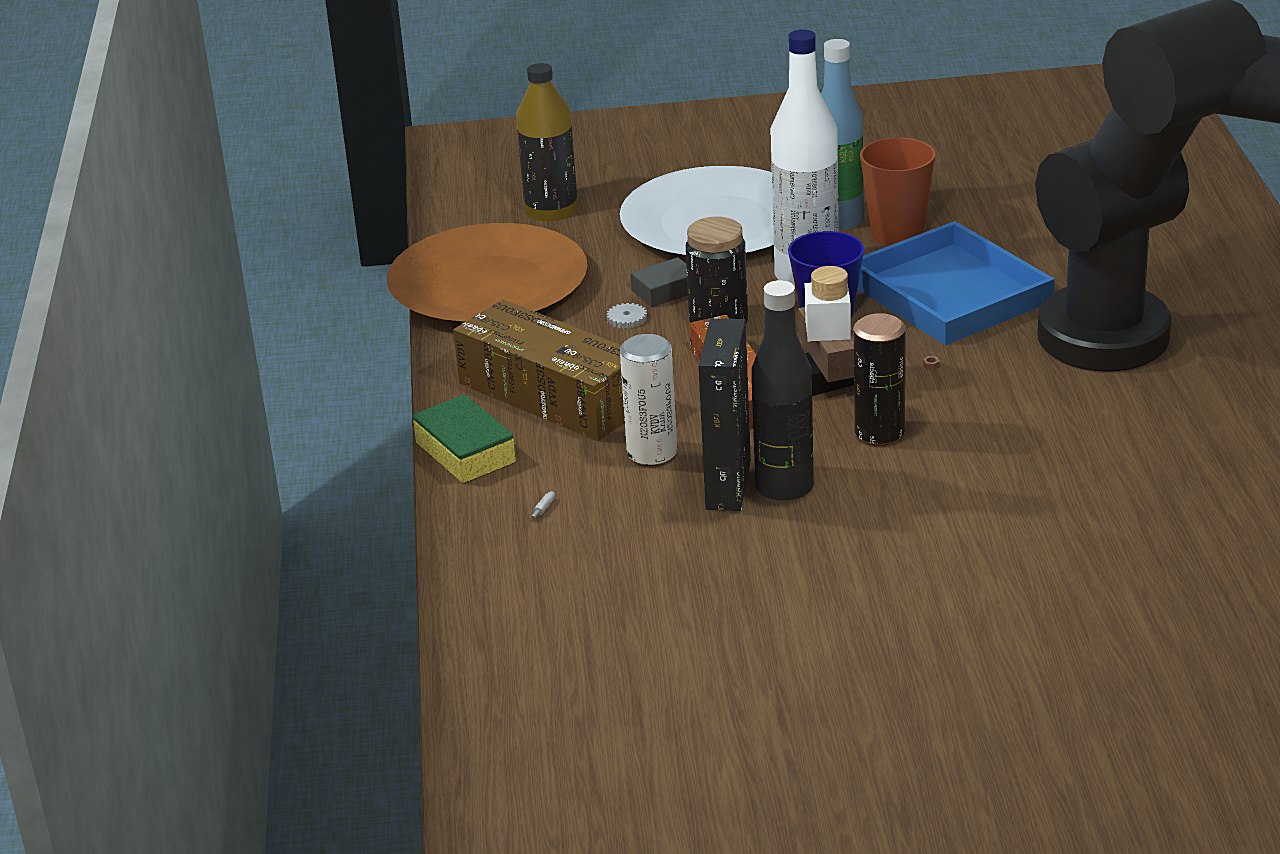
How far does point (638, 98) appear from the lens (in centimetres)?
474.1

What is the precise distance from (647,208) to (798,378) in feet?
2.151

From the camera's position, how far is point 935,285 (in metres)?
2.801

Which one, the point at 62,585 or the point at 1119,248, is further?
the point at 1119,248

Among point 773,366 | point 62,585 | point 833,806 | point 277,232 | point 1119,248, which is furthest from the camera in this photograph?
point 277,232

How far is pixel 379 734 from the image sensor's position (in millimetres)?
3156

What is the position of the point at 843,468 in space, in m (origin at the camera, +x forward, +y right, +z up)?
(2.500, 0.210, -0.043)

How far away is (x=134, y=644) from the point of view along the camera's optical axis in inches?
85.70

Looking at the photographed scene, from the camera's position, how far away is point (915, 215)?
2.868m

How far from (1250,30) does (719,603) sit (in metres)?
0.772

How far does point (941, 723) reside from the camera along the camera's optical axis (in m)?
2.152

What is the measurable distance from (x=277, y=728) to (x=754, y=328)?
35.46 inches

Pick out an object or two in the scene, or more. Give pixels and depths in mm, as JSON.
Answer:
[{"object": "box", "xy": [725, 414], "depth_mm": 2384}, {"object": "plate", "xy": [486, 270], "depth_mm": 2889}]

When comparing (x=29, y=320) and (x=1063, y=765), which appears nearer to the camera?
(x=29, y=320)

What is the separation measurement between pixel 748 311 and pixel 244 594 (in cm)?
74.8

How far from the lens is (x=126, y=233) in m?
2.360

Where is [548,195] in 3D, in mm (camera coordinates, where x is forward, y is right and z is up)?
(2974, -113, 285)

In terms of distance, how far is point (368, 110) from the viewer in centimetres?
406.3
